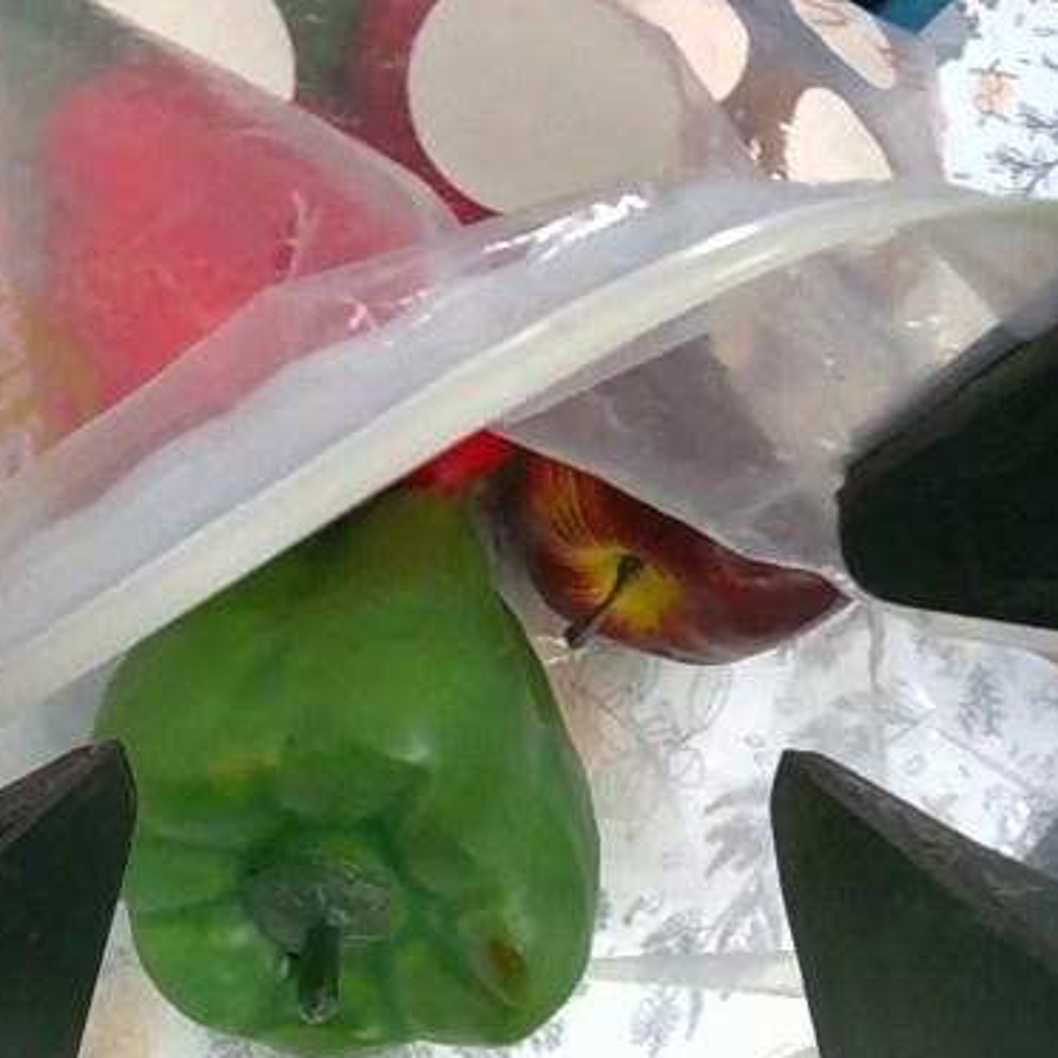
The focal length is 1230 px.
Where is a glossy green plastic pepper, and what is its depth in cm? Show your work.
Position in the image: (362, 883)
Edge pixels: (132, 928), (560, 714)
Apparent size = √((560 − 132)² + (928 − 714)²) = 479 px
Physical size ≈ 7.0 cm
Depth = focal length × physical size ÷ apparent size = 1230 × 7.0 ÷ 479 = 18.0 cm
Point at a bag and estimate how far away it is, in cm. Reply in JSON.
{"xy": [544, 260], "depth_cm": 8.6}
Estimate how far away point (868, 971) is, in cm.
11.6
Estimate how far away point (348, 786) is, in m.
0.161
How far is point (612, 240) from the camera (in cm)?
8.5
